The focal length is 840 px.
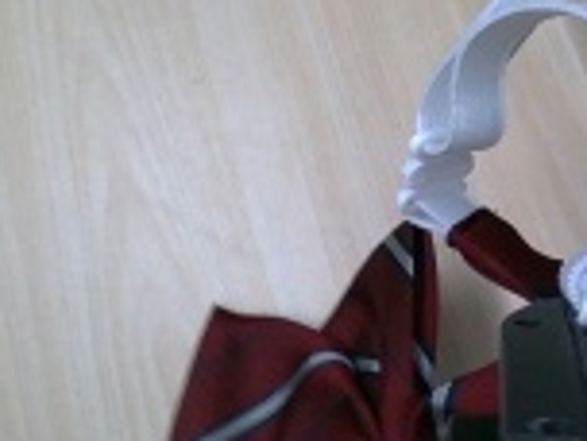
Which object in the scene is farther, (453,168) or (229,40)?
(229,40)

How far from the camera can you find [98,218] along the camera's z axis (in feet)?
0.930

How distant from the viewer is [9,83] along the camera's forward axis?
0.307 m

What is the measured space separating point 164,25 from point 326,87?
5.9cm

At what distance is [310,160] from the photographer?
0.266 m

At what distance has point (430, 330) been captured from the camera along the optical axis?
0.748 ft

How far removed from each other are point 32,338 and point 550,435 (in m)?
0.231

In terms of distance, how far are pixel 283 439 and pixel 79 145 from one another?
4.63 inches

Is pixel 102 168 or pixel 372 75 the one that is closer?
pixel 372 75

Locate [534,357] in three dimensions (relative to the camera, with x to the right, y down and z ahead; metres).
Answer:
(0.026, 0.015, 0.090)

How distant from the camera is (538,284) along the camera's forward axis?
0.154 metres

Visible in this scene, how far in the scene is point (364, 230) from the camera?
255 mm

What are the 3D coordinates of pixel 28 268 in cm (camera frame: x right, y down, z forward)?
(-7.9, 1.6, 28.6)

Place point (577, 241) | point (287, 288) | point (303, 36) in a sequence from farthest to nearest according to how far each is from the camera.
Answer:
1. point (303, 36)
2. point (287, 288)
3. point (577, 241)

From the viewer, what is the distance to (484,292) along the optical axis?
238 millimetres

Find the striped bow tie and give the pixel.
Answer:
(322, 415)

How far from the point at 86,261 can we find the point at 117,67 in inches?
2.50

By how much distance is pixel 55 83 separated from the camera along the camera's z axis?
0.988 ft
